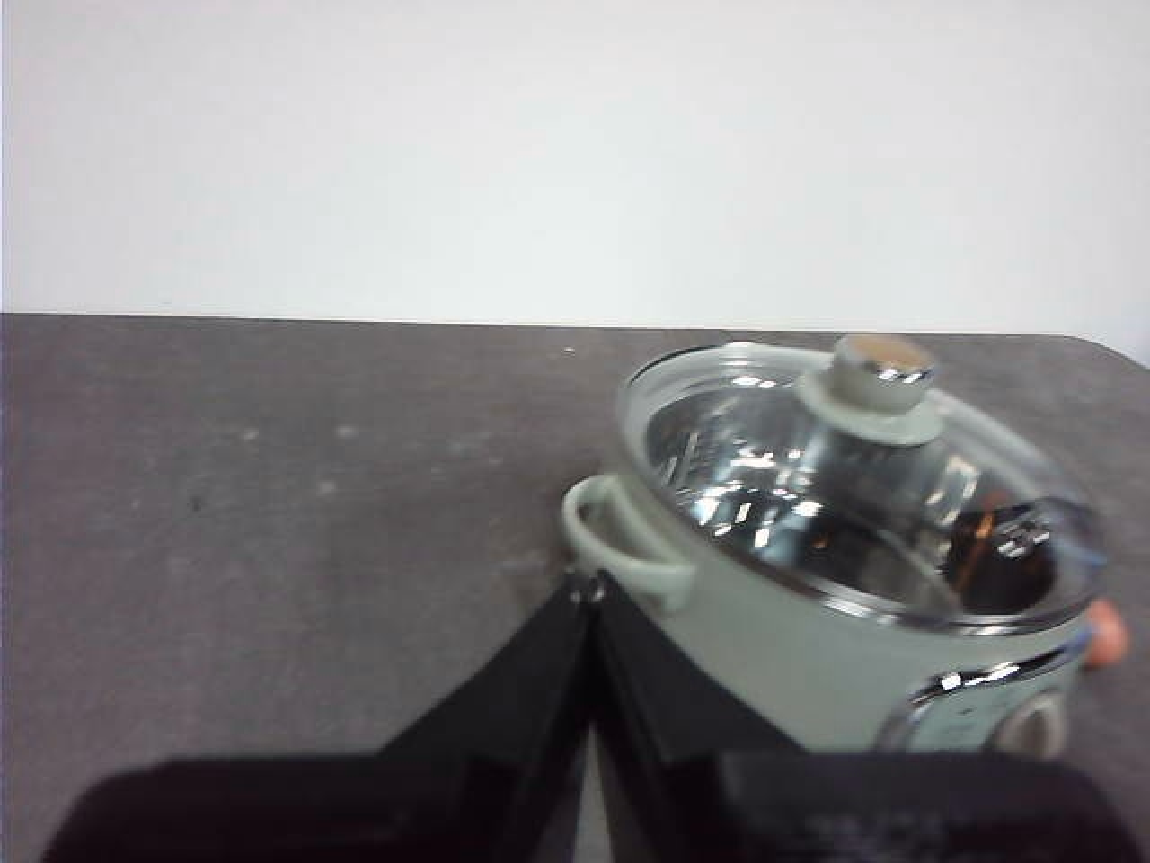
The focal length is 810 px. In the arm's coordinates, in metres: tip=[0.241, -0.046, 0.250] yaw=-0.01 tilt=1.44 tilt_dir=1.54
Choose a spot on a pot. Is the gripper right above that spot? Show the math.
Pot: pixel (845, 612)
Where the gripper would land: below the image
Error right in the image ≈ 0.114 m
Error up in the image ≈ 0.135 m
Image right, in the arm's axes = (cos(yaw), sin(yaw)) = (cos(-0.01), sin(-0.01)) = (1.000, -0.010)
Image up, in the arm's axes = (-sin(yaw), cos(yaw)) = (0.010, 1.000)
Move = error right * image right + error up * image up = 0.114 * (1.000, -0.010) + 0.135 * (0.010, 1.000) = (0.115, 0.134) m
Target = tip + move = (0.241, -0.046) + (0.115, 0.134) = (0.356, 0.088) m
Length of the move = sqrt(0.115^2 + 0.134^2) = 0.177 m
Lined up (within 0.02 m)? 0.177 >= 0.02, so no
